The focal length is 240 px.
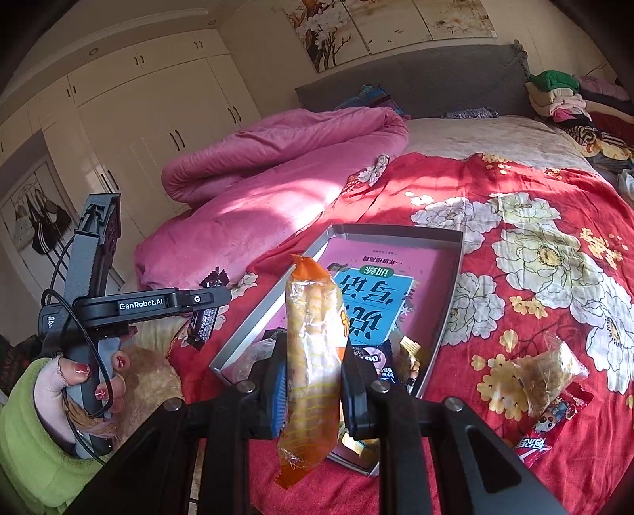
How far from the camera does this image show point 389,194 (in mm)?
478

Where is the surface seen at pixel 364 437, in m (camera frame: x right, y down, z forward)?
(0.017, 0.055, 0.068)

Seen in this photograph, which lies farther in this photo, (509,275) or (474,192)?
(474,192)

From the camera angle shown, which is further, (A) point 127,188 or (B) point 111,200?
(A) point 127,188

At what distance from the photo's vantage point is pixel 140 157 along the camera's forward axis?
158.0 centimetres

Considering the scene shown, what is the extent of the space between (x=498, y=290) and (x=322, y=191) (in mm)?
437

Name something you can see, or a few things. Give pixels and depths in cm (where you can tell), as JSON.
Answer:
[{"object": "green sleeve", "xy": [44, 437]}, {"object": "bar", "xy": [204, 321], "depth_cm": 21.4}, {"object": "red floral bedspread", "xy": [534, 246]}, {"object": "long orange-and-clear snack packet", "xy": [312, 356]}]

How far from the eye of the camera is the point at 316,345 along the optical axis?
10.1cm

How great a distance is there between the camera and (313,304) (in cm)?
10.7

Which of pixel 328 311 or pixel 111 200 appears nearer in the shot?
pixel 328 311

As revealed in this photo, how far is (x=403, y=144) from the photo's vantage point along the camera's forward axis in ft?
2.573

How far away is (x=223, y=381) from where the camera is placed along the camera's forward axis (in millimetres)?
248

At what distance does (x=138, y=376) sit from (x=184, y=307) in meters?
0.190

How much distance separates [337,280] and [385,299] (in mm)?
83

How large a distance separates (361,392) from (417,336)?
0.578 feet

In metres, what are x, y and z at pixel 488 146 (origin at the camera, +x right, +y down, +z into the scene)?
(0.618, -0.464, 0.601)

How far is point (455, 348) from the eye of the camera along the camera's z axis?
202 millimetres

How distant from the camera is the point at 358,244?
1.261 ft
